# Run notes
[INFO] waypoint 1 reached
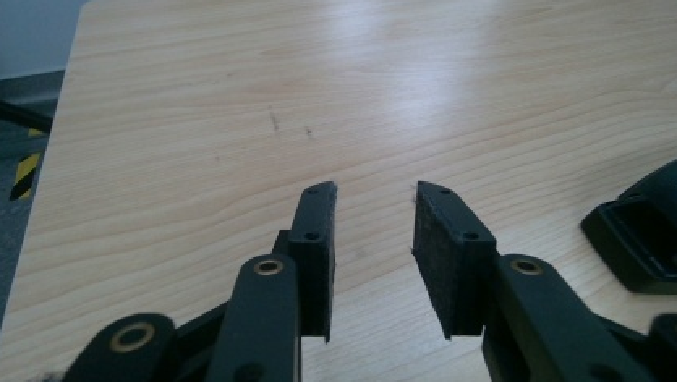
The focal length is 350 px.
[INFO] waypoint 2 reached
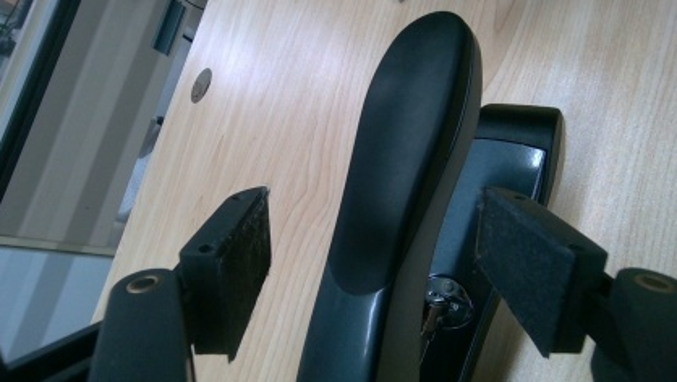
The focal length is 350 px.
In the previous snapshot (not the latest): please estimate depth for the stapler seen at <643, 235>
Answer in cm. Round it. 17 cm.
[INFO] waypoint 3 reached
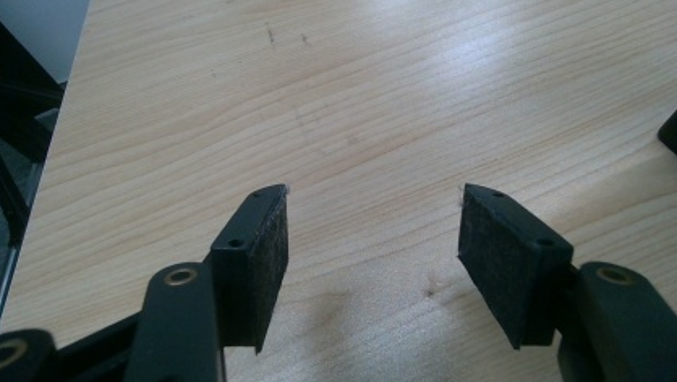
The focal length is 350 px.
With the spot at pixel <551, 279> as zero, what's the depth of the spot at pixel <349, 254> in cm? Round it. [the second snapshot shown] 4 cm.
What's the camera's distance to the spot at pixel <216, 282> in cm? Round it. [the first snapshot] 17 cm.
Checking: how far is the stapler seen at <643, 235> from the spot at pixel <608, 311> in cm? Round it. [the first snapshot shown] 4 cm.
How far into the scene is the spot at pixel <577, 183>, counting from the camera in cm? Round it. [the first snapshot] 22 cm.
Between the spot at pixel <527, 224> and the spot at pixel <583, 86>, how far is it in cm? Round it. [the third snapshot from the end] 17 cm.
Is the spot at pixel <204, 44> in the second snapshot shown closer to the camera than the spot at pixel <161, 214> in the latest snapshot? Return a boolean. False
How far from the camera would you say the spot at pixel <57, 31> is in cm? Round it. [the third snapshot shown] 118 cm.
